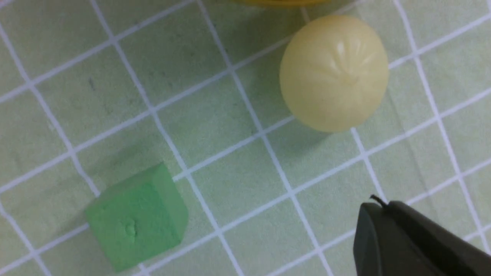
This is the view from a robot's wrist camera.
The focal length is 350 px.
Quick one: is the yellow bun under 8.7 cm wide? Yes or no?
=> Yes.
Can you tell how far the yellow bun is from the camera? Measure in centimetres.
=> Somewhere near 15.2 cm.
